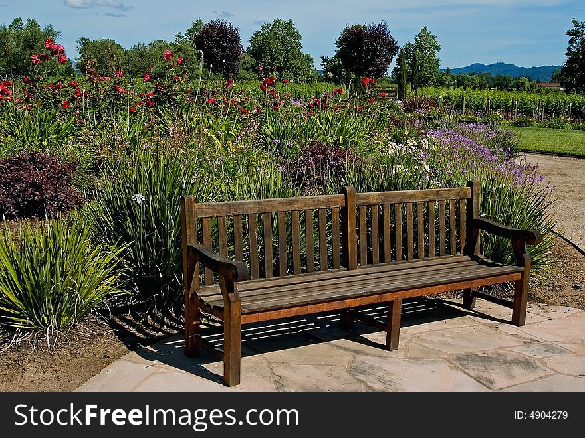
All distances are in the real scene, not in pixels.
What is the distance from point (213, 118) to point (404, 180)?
3876 mm

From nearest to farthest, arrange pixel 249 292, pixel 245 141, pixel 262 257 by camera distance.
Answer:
pixel 249 292
pixel 262 257
pixel 245 141

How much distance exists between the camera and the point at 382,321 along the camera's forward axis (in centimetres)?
481

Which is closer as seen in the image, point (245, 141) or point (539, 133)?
point (245, 141)

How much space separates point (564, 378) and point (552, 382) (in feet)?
0.37

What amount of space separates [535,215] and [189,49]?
58530 mm

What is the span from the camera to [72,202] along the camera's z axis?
660 centimetres

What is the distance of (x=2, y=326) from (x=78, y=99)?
5.29m

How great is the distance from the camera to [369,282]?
4.35 m

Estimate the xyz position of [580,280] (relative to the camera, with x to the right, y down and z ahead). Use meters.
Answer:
(2.62, 0.56, 6.14)

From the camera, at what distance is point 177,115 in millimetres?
8492

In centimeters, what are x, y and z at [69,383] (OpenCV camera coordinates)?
(-120, 89, 364)

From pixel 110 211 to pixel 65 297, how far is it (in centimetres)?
96

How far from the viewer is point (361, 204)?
465cm

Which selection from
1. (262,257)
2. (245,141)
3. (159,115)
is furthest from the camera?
(159,115)

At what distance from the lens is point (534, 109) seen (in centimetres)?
3266

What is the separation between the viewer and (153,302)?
15.4ft

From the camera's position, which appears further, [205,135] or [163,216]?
[205,135]

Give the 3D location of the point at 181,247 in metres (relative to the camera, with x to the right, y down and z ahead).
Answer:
(-0.75, 0.20, 4.58)

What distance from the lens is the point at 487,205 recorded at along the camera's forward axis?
573cm

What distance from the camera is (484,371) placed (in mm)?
3914

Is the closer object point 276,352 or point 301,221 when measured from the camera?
point 276,352

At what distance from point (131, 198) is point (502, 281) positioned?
2.68 m
